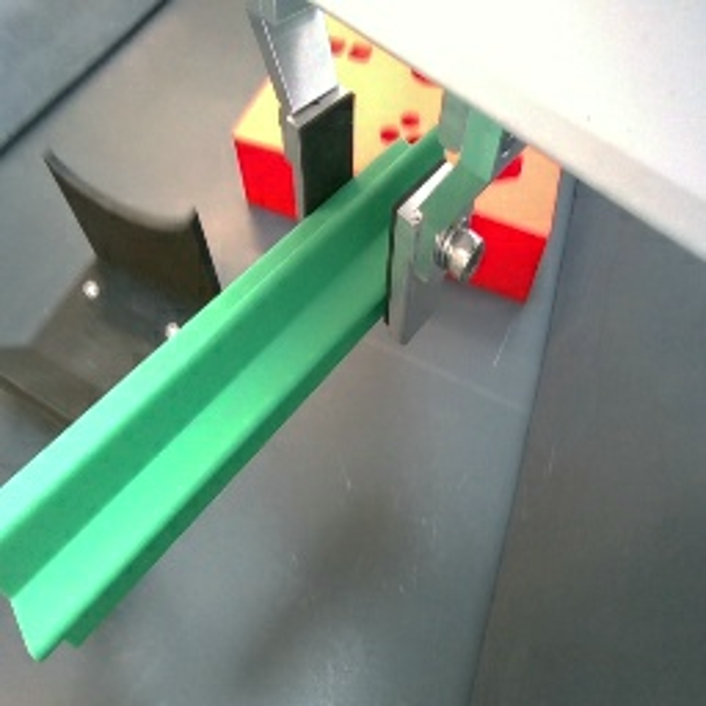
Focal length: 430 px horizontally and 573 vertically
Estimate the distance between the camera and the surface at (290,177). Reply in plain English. About 32.2 centimetres from the camera.
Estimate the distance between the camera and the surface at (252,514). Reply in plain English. About 24.6 centimetres from the camera.
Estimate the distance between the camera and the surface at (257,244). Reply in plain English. About 33.9 centimetres from the camera.
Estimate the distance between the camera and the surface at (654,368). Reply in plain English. About 20.9 centimetres from the camera.
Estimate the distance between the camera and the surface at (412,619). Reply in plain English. About 21.8 centimetres from the camera.
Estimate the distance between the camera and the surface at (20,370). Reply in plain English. About 26.1 centimetres from the camera.
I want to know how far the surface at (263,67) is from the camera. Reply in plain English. The surface at (263,67) sits about 45.0 centimetres away.
